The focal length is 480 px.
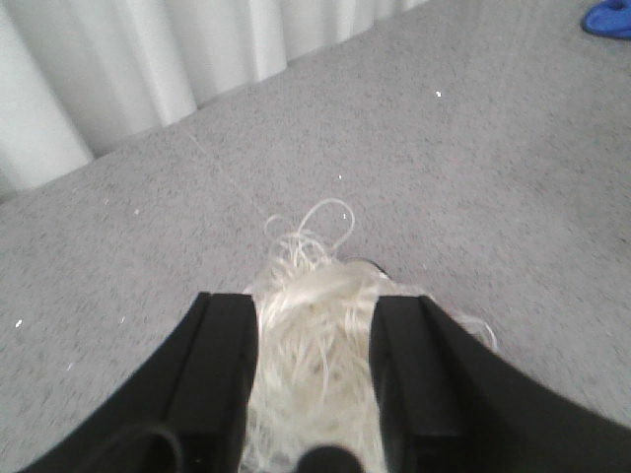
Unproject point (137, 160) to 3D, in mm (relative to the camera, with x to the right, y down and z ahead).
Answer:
(-196, -60, 533)

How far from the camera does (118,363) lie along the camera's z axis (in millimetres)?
388

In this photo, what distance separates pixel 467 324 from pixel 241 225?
22.6cm

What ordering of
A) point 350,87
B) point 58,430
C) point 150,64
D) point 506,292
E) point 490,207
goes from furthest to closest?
point 350,87 > point 150,64 > point 490,207 > point 506,292 > point 58,430

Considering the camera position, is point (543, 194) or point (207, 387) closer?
point (207, 387)

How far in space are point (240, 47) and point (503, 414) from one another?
566 millimetres

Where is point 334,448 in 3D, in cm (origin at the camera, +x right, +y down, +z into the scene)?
(0.4, 4.9, 10.3)

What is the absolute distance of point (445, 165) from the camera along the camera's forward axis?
0.52 meters

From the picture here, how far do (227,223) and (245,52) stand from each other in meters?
0.23

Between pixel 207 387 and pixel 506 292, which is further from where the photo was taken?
pixel 506 292

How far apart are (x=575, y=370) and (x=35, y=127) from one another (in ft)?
1.71

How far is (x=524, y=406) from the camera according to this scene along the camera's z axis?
0.230 feet

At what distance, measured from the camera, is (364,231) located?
0.46m

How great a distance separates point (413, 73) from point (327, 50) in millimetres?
122

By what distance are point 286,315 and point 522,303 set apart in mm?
227

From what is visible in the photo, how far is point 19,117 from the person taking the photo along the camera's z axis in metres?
0.46

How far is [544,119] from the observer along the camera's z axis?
55.4 cm

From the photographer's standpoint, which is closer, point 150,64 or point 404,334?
point 404,334

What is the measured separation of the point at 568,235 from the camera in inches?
17.81

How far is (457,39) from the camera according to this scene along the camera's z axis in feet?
2.17

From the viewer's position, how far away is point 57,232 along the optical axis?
1.552 feet

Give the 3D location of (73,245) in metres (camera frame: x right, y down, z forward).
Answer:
(-0.230, 0.030, 0.462)

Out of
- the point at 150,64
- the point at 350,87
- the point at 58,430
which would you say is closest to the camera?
the point at 58,430
